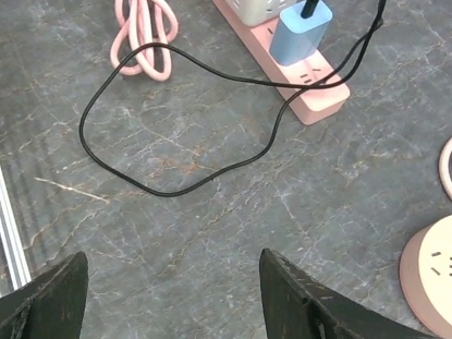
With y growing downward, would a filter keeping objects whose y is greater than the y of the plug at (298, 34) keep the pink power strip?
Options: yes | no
yes
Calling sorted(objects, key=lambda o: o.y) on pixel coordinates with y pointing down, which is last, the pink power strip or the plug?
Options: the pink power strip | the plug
the pink power strip
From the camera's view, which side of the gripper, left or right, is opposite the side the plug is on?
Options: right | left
left
